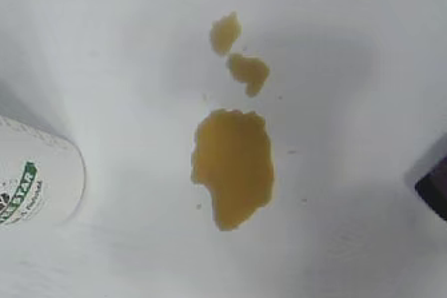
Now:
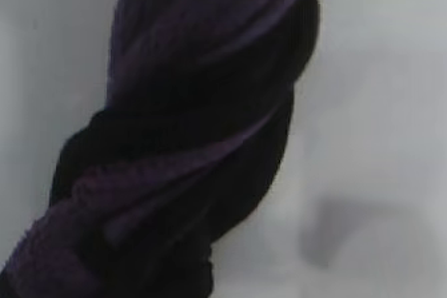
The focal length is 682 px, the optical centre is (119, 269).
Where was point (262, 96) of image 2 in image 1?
out of view
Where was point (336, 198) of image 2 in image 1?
out of view
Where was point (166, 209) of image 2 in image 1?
out of view
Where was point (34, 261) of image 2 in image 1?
out of view
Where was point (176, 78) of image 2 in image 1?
out of view
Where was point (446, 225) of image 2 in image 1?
out of view
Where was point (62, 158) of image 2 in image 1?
out of view
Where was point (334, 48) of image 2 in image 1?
out of view
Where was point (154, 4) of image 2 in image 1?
out of view
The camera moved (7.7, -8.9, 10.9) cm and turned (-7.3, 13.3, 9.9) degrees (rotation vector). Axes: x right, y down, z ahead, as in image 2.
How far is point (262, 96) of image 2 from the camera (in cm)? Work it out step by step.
Match in image 1: out of view, so can't triangulate
Depth ≈ 14.2 cm
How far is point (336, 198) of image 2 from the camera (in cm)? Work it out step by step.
Match in image 1: out of view, so can't triangulate
Depth ≈ 16.7 cm
